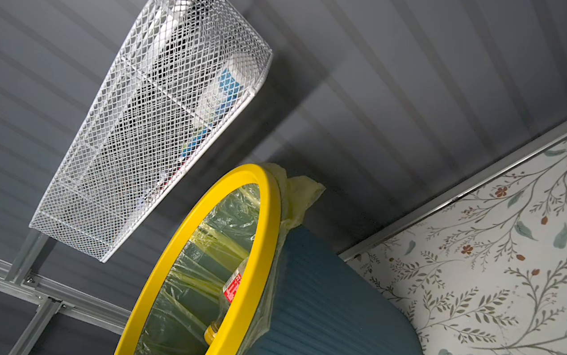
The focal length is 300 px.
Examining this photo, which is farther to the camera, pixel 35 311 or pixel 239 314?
pixel 35 311

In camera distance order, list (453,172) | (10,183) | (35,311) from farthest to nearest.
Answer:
(35,311) → (10,183) → (453,172)

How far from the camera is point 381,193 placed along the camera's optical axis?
523mm

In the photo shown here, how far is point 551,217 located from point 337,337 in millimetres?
301

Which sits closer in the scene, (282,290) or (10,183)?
(282,290)

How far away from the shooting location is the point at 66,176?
395mm

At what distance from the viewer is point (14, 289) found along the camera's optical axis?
2.434 feet

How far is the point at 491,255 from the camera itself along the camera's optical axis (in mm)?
368

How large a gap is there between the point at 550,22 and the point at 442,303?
348mm

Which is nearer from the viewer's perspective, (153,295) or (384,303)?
(384,303)

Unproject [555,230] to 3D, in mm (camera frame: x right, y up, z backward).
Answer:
(322, -59, -326)

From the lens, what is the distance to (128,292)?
79.1 centimetres

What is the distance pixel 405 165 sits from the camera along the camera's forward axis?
0.48 m

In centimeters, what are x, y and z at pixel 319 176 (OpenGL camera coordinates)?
(6.3, 0.0, -50.9)

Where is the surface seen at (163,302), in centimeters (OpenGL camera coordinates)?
(-15.6, -15.6, -40.1)

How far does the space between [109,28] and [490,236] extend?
548 millimetres

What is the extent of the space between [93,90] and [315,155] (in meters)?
0.33

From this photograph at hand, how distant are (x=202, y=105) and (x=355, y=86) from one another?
0.20 metres

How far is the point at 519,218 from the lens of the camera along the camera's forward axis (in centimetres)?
36.4

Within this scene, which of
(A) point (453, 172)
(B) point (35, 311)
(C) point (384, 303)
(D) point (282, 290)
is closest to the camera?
(D) point (282, 290)

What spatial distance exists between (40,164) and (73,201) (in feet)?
0.67

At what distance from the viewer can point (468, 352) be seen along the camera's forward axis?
32.6 centimetres

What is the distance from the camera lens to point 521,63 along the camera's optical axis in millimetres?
371
